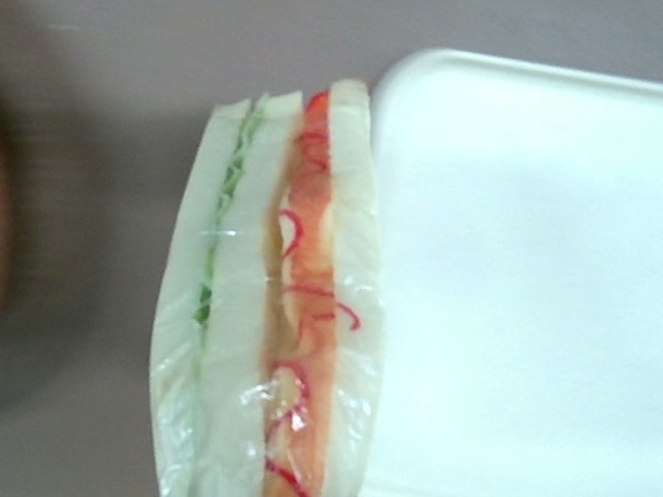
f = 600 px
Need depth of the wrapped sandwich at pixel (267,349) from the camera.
112 mm
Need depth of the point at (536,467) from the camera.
343 mm
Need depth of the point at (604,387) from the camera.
328 mm
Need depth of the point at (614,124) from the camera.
295 mm
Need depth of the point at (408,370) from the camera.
333 mm
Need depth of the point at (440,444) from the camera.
343 mm
